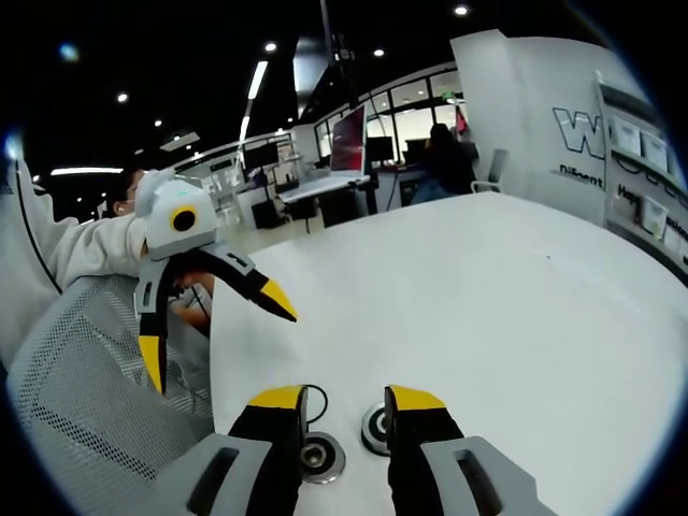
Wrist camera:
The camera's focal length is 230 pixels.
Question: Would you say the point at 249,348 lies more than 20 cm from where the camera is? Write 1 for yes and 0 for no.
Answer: 1

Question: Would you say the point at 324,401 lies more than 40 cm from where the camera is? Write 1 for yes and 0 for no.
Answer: 0

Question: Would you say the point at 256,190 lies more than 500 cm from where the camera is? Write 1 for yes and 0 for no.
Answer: 0

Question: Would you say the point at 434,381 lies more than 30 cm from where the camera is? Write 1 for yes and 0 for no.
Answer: 0

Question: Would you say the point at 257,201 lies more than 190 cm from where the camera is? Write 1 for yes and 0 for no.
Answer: 1

